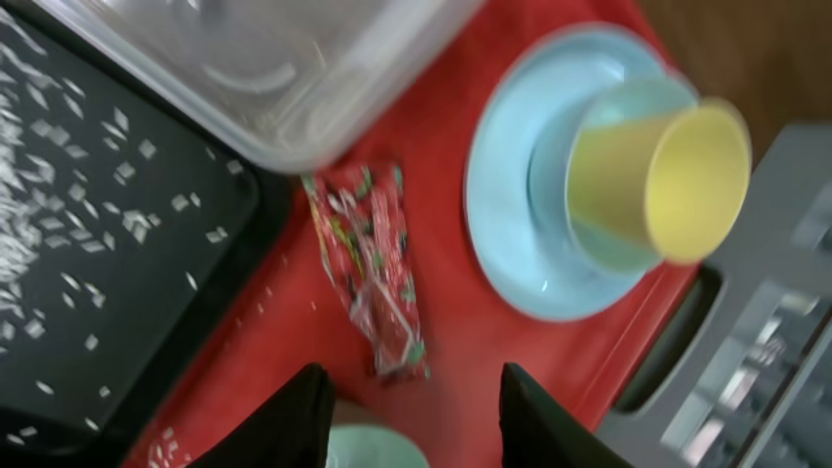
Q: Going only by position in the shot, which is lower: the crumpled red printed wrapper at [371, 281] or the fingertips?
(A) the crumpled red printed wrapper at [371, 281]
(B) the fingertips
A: B
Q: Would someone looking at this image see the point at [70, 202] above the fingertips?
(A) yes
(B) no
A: A
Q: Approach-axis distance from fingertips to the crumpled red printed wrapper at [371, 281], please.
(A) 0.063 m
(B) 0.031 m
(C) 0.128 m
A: C
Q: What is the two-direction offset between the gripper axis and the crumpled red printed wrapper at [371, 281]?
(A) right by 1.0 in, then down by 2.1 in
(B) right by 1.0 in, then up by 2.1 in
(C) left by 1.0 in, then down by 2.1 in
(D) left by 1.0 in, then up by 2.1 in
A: C
